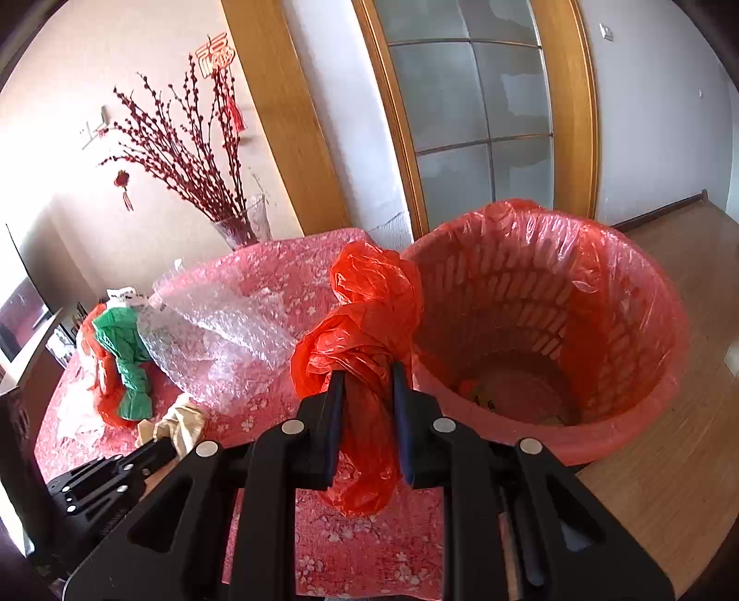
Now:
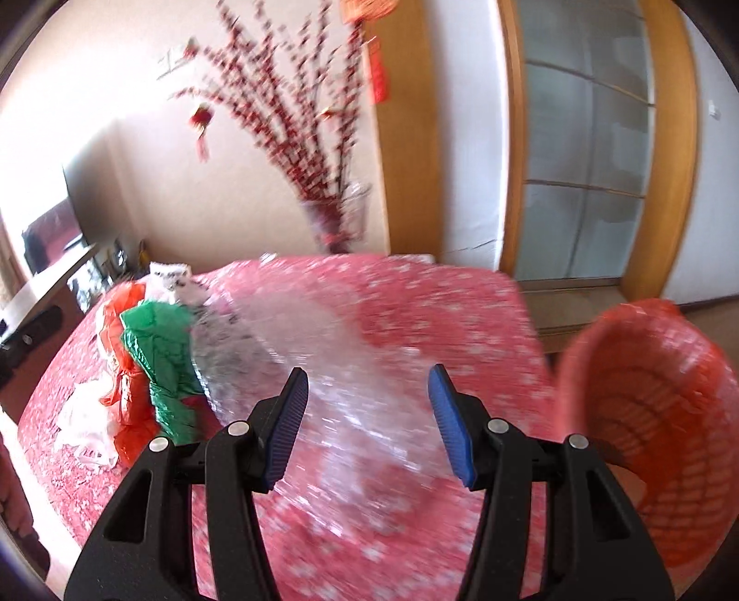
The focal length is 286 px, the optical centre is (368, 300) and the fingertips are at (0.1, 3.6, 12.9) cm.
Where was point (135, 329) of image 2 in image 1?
[102, 327]
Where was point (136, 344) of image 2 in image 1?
[104, 335]
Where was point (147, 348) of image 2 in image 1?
[111, 336]
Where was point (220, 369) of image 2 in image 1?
[154, 332]
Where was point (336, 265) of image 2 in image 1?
[232, 259]
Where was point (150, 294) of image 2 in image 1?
[110, 306]
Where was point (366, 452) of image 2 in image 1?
[239, 358]
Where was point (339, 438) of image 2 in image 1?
[223, 353]
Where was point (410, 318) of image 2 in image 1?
[278, 276]
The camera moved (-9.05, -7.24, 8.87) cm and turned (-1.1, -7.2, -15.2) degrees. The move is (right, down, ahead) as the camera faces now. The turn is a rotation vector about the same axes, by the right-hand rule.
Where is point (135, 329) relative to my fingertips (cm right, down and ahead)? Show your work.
In image 1: (102, 327)
Lens distortion: too large to triangulate
Depth: about 16.2 cm
Right of the camera: about -17.7 cm
Down from the camera: about 2.2 cm
From the fingertips = (right, down, depth) - fingertips = (-17.7, 2.2, 16.2) - (0.1, 3.6, 12.9) = (-17.8, -1.4, 3.3) cm
Between the fingers? no
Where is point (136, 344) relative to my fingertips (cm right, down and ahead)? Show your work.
In image 1: (104, 335)
Lens distortion: too large to triangulate
Depth: about 15.8 cm
Right of the camera: about -17.2 cm
Down from the camera: about 3.2 cm
From the fingertips = (right, down, depth) - fingertips = (-17.2, 3.2, 15.8) - (0.1, 3.6, 12.9) = (-17.3, -0.4, 2.9) cm
Between the fingers? no
